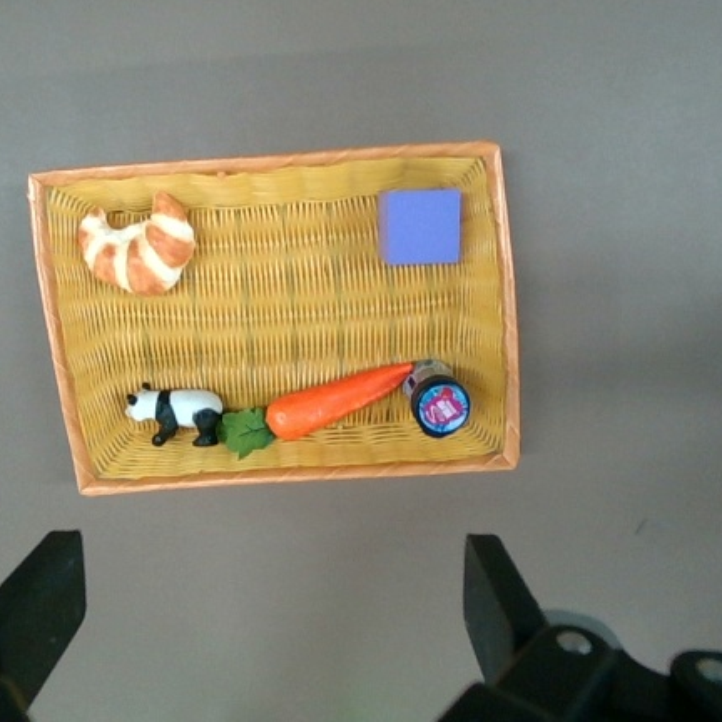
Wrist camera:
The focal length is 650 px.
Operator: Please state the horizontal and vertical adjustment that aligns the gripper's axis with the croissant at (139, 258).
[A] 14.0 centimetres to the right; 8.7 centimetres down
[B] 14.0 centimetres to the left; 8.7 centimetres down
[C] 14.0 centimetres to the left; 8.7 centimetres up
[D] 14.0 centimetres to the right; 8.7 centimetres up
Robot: C
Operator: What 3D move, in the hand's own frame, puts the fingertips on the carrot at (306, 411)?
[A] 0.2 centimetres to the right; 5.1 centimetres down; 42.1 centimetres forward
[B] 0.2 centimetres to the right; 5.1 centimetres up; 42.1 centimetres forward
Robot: A
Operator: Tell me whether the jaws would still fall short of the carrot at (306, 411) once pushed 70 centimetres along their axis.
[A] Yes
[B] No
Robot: B
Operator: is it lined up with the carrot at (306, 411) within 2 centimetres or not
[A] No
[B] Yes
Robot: A
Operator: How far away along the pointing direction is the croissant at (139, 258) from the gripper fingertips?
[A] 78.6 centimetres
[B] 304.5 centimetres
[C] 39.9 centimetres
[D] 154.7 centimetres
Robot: C
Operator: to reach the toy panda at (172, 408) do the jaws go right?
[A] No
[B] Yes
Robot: A
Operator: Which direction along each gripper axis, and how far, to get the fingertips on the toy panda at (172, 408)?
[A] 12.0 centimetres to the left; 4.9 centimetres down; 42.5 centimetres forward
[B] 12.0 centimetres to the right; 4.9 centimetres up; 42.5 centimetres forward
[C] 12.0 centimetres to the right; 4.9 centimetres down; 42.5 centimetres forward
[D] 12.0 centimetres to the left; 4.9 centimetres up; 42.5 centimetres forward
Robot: A
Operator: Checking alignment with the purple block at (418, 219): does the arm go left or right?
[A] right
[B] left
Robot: A
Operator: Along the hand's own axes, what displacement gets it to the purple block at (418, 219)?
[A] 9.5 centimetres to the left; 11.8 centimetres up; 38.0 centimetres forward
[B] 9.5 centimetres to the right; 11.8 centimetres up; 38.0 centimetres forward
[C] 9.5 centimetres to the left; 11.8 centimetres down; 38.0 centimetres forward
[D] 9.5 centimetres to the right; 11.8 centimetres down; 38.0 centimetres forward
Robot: B
